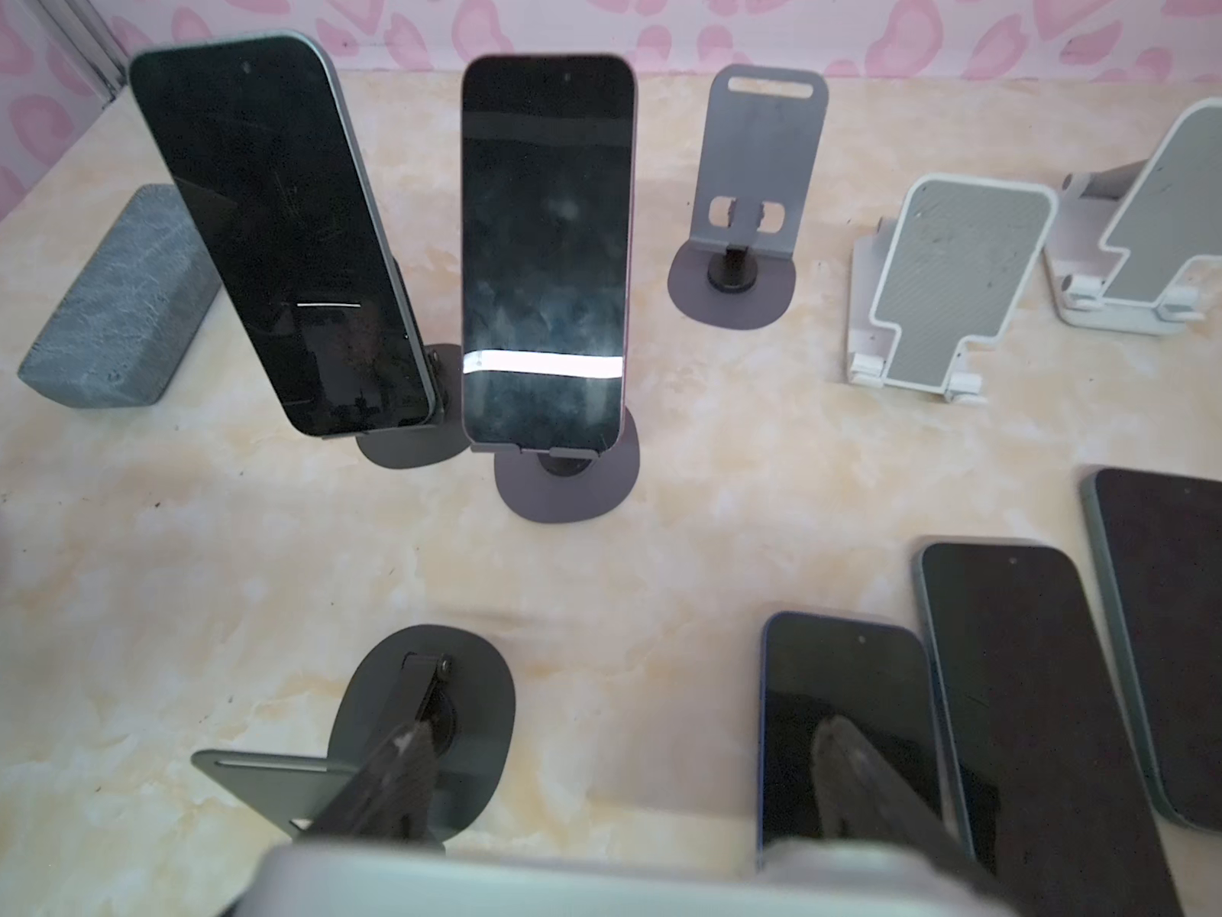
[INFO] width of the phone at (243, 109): 7.2 cm
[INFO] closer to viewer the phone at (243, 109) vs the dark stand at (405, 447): the phone
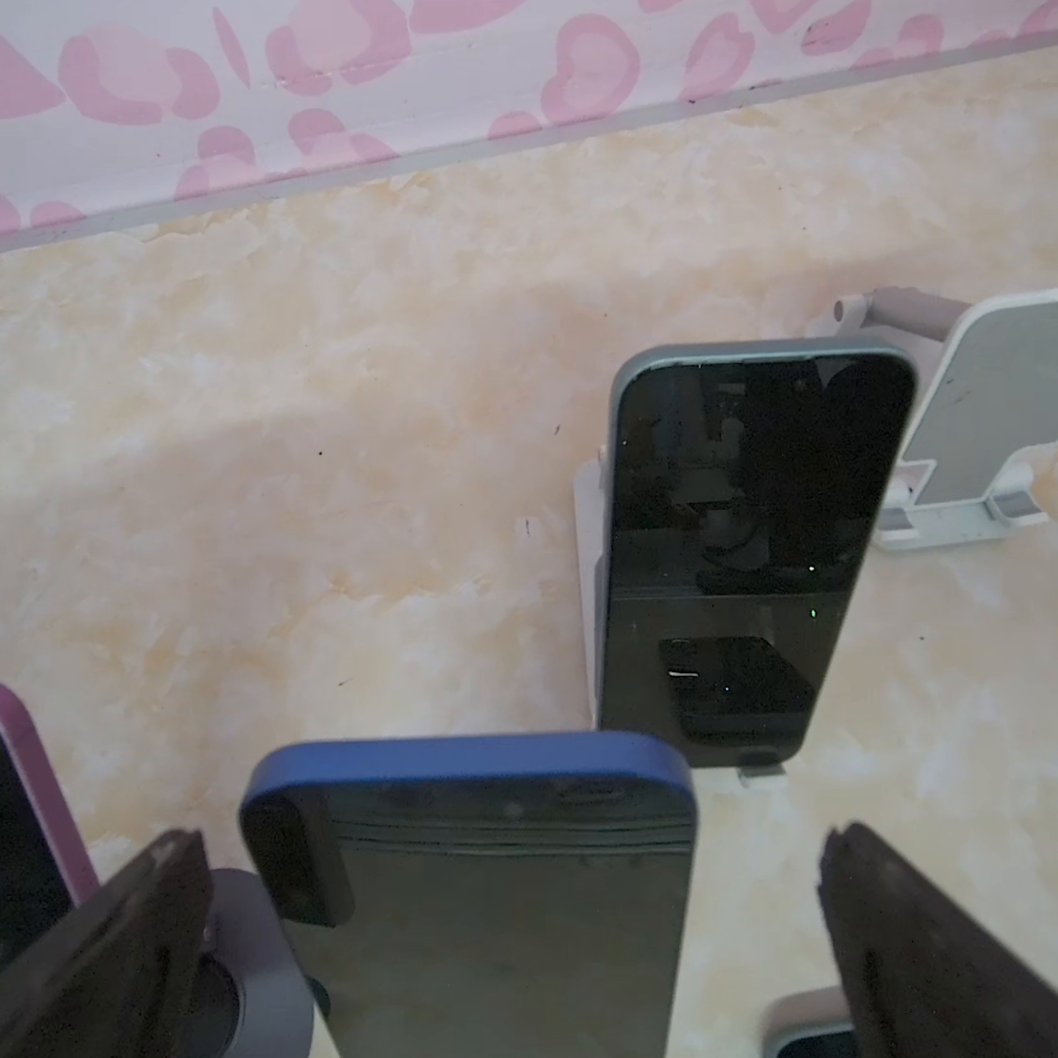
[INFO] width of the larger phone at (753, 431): 7.0 cm
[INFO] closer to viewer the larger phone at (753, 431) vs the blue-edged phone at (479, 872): the blue-edged phone
